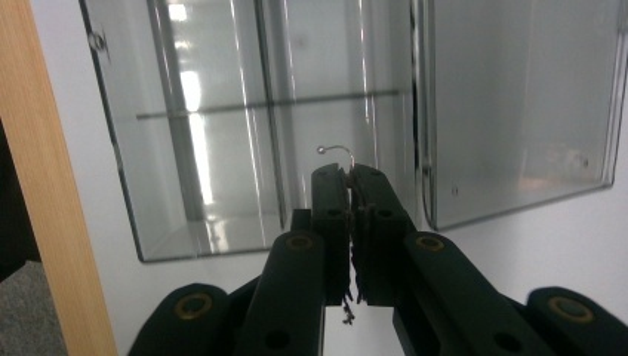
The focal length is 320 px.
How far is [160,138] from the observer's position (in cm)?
16.8

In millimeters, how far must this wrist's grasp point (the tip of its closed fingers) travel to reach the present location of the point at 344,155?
65

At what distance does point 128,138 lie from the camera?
16.9 cm

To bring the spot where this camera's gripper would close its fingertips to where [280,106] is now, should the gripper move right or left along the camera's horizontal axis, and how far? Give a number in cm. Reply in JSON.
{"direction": "left", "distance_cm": 2.6}

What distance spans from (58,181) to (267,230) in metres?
0.13

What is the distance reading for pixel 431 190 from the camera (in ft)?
0.44

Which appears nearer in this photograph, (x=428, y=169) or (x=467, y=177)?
(x=428, y=169)

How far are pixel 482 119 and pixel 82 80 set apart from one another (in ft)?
0.69

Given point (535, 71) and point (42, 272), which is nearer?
point (535, 71)

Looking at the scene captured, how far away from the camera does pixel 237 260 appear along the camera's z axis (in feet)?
0.61

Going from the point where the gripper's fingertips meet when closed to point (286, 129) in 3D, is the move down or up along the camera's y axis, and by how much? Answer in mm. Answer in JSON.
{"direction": "up", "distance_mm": 34}

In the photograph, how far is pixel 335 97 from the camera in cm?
16.6

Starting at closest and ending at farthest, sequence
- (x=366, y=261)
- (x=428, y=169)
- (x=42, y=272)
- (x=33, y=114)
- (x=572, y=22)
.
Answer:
(x=366, y=261) < (x=428, y=169) < (x=572, y=22) < (x=33, y=114) < (x=42, y=272)

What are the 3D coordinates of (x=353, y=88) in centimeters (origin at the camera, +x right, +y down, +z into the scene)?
(2.1, -4.7, 16.6)

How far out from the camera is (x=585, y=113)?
0.17 meters

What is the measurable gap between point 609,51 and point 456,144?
0.09 m

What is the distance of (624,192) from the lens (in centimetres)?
18.5

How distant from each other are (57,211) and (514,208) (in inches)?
10.86

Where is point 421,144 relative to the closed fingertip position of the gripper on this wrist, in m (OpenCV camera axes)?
(0.034, -0.022, 0.016)

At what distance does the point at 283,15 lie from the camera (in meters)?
0.16

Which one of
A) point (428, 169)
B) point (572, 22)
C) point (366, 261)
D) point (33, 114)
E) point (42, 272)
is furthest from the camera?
point (42, 272)

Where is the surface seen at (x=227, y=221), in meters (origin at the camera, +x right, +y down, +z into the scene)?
(-0.048, 0.024, 0.180)

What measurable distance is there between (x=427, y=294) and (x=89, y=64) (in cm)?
18.6

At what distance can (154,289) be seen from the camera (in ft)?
0.62

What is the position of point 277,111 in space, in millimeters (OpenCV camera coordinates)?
(-18, -35, 167)

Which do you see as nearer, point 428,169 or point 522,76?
point 428,169

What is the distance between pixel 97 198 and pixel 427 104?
17.6 centimetres
